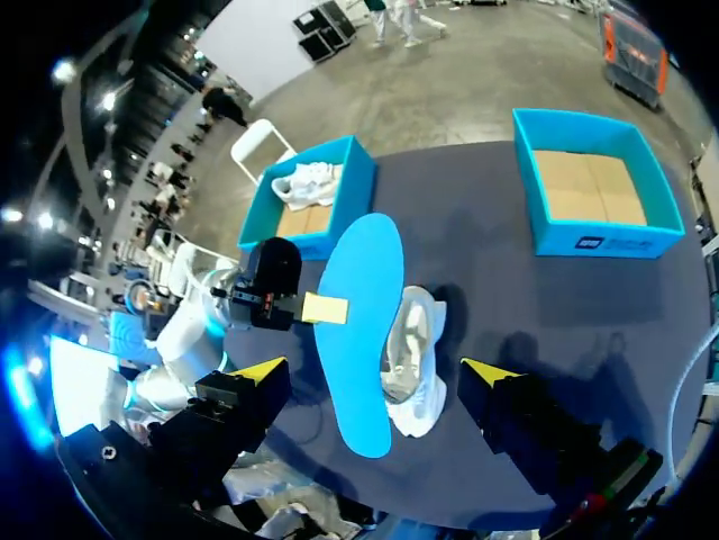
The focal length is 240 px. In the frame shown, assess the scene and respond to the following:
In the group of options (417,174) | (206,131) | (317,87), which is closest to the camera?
(417,174)

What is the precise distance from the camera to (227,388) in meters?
0.065

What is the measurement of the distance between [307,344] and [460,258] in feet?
1.434

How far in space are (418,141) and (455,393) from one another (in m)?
1.798

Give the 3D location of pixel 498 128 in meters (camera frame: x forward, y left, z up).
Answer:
(1.364, -0.934, 1.123)

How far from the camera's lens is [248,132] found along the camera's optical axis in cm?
138.9

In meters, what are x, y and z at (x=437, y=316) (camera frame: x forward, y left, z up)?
(0.437, -0.119, -0.076)

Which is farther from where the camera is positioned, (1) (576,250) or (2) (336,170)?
(2) (336,170)

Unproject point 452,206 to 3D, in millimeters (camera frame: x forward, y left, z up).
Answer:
(519, -180, 165)

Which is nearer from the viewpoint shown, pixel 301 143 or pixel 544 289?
pixel 544 289

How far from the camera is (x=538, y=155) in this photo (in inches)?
17.17

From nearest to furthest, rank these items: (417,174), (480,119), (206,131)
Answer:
(417,174), (480,119), (206,131)

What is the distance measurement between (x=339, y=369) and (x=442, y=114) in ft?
6.982

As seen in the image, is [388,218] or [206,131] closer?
[388,218]

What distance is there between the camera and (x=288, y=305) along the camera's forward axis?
0.222 metres

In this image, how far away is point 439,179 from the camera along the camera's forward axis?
0.554 m

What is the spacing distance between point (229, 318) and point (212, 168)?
216.21 inches

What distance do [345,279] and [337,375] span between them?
92 mm

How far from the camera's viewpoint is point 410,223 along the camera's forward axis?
21.90 inches

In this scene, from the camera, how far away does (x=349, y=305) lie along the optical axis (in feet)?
0.685

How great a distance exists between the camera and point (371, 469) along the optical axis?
419mm

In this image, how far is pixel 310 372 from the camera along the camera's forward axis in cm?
56.5

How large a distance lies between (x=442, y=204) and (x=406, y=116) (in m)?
1.793
